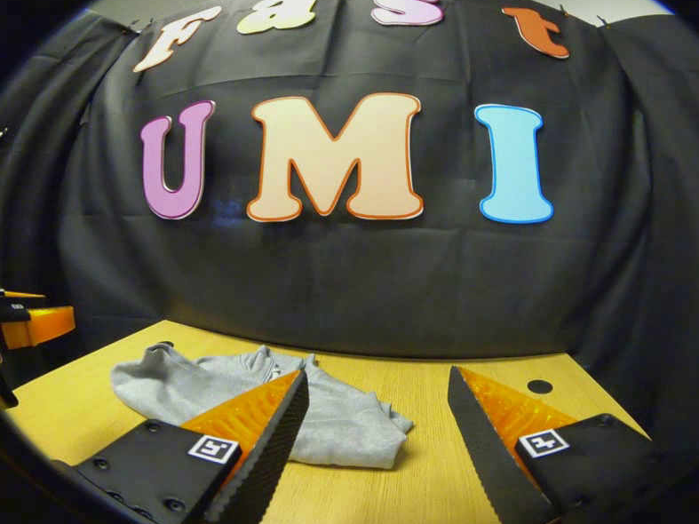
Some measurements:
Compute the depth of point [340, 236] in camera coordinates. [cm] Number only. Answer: 57.9
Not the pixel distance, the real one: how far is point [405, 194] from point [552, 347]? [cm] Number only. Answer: 53.9
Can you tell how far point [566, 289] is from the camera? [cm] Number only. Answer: 49.8
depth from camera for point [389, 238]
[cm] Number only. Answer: 56.2
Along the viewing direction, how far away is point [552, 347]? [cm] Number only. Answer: 52.4
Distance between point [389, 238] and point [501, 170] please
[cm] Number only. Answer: 29.5
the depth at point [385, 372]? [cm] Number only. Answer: 53.2
